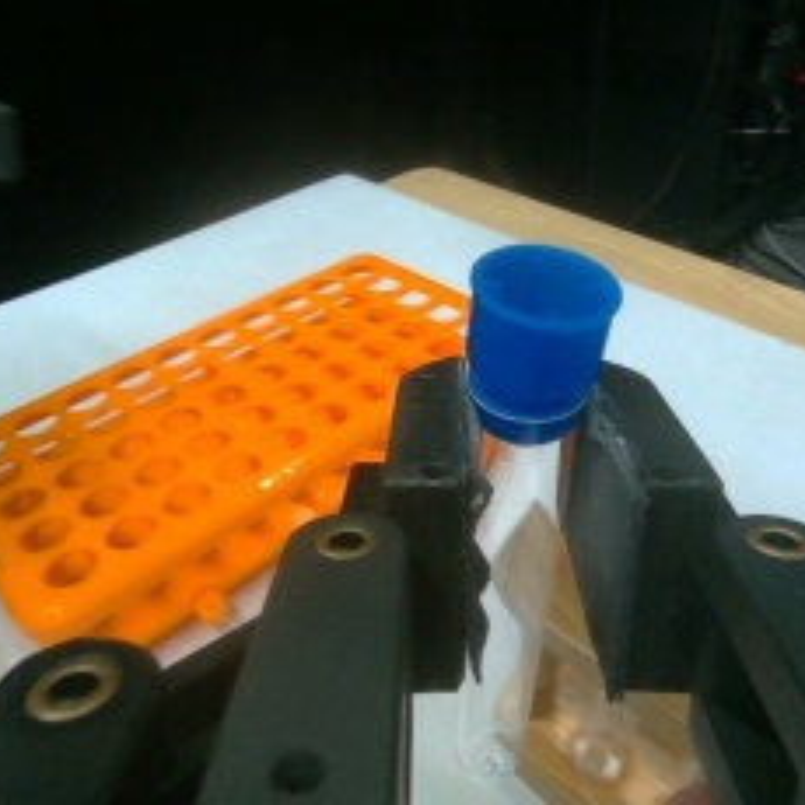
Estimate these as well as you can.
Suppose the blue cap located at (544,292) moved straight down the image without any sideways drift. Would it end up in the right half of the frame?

yes

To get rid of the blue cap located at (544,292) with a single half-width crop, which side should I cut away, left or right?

right

